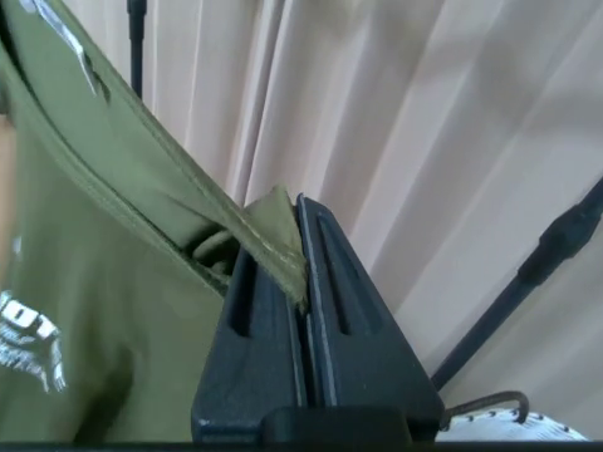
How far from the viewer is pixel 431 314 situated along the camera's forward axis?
965mm

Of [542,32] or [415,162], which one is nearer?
[542,32]

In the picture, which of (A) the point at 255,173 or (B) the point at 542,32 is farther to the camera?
(A) the point at 255,173

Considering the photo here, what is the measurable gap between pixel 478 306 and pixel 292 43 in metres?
0.641

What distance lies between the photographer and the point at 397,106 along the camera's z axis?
2.457ft

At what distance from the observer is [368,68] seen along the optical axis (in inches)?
27.89

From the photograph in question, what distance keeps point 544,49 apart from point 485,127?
130 mm

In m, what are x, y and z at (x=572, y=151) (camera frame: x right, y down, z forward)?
(0.402, -0.112, 0.652)

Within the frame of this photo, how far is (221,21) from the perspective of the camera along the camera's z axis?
2.613ft

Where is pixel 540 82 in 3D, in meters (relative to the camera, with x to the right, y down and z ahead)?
(0.340, -0.206, 0.619)

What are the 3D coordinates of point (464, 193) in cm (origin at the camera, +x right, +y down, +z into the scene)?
(28.7, -5.7, 76.1)

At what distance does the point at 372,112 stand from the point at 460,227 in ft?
0.896

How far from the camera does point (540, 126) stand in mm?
650

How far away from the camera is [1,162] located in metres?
1.302

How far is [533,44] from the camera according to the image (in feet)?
1.970

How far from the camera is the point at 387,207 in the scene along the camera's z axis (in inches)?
34.28

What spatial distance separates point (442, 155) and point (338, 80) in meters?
0.228

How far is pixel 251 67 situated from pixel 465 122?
1.394 ft

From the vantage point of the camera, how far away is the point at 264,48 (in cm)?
78.3

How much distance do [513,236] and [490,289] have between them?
13.3 centimetres

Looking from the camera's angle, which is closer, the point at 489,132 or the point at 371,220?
the point at 489,132
